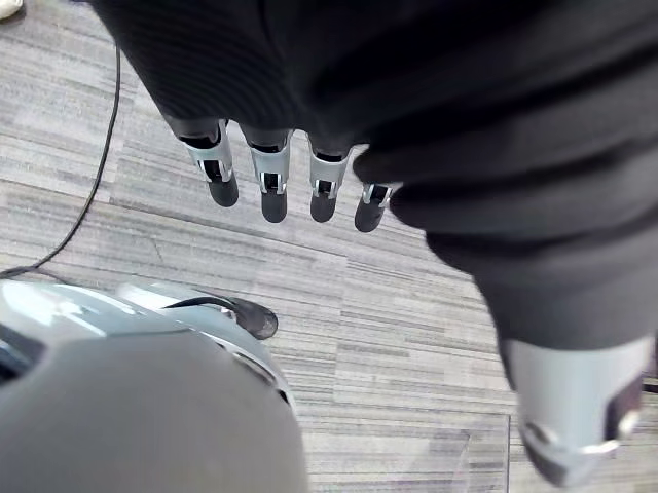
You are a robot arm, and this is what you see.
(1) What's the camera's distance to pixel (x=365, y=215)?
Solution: 7.2 inches
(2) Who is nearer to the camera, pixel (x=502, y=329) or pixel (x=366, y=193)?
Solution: pixel (x=502, y=329)
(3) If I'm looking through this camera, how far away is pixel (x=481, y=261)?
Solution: 2.4 inches
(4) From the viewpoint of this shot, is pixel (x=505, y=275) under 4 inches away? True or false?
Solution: true
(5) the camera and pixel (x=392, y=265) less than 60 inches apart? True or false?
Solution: true
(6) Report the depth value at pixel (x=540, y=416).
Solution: 3.1 inches
